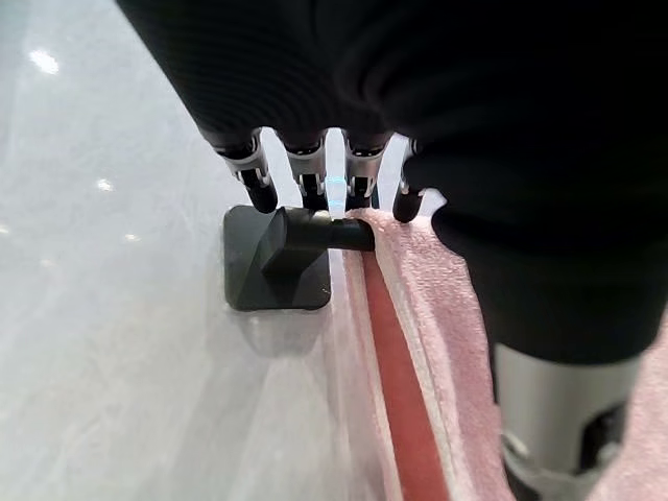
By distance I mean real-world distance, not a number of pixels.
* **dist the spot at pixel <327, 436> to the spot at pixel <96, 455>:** 14 centimeters
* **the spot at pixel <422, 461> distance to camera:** 18 centimeters
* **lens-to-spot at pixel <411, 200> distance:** 17 centimeters
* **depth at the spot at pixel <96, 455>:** 18 centimeters
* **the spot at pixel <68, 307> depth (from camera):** 19 centimeters
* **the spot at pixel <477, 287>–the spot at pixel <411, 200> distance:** 11 centimeters
